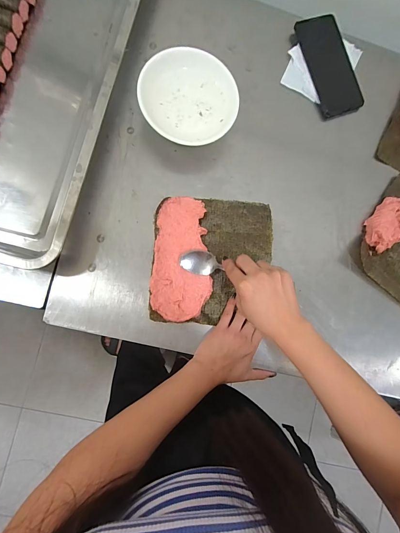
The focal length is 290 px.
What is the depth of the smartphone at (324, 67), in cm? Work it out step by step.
Edges: (312, 17), (345, 114)
True size across the view ≈ 17.7 cm
Size in pixels = √((345 − 312)² + (114 − 17)²) = 102 px
Distance from the camera = focal length × true size / size in pixels = 290 × 17.7 / 102 = 50.3 cm
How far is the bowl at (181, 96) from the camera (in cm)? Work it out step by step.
Edges: (136, 96), (239, 96)
True size across the view ≈ 15.7 cm
Size in pixels = 239 − 136 = 103 px
Distance from the camera = focal length × true size / size in pixels = 290 × 15.7 / 103 = 44.2 cm
